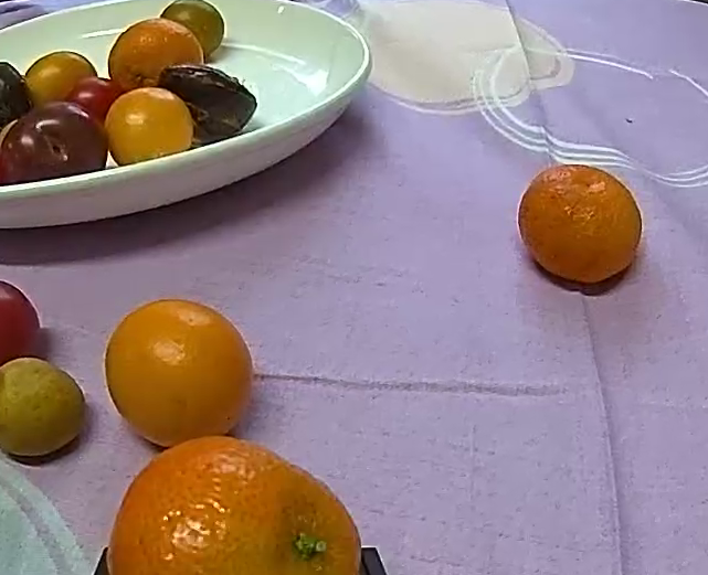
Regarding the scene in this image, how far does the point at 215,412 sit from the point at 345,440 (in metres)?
0.037

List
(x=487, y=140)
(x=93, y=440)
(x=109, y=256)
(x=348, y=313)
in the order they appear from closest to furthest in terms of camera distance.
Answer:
(x=93, y=440) < (x=348, y=313) < (x=109, y=256) < (x=487, y=140)

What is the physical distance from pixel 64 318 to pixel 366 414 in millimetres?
104

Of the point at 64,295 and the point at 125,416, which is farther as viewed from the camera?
the point at 64,295

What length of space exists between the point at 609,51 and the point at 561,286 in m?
0.239

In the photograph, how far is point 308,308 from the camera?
0.710 ft

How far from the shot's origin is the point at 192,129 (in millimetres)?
261

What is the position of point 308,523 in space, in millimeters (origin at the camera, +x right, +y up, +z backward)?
(-6, -35, -97)

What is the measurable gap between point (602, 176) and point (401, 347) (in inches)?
3.85

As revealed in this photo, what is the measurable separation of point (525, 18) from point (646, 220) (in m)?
0.224

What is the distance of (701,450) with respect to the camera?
0.174m

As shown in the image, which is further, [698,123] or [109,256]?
[698,123]

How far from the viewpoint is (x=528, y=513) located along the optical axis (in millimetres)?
160

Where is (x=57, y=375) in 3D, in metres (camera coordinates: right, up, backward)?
(-0.078, -0.022, -0.166)

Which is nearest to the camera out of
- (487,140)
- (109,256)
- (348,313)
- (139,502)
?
(139,502)

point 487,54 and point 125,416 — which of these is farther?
point 487,54

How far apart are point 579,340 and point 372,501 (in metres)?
0.090

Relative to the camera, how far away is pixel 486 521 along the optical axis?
15.8 cm

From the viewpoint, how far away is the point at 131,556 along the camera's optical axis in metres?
0.090

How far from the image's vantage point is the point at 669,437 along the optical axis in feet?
0.586

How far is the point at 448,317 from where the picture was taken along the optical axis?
21.7 cm

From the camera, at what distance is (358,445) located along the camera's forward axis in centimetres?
17.5

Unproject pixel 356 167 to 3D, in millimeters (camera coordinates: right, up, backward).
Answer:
(2, 51, -285)
